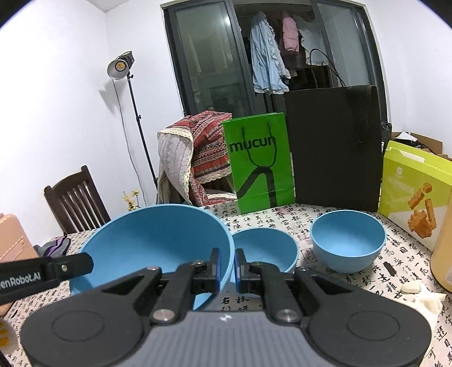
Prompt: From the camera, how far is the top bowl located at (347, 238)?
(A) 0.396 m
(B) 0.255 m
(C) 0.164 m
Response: (A)

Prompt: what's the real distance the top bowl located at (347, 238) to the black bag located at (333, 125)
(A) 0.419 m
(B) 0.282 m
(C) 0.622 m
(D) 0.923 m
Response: (B)

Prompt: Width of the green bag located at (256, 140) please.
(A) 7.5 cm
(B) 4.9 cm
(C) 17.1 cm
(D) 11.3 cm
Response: (C)

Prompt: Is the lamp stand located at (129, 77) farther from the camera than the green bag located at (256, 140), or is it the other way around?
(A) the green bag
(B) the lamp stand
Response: (B)

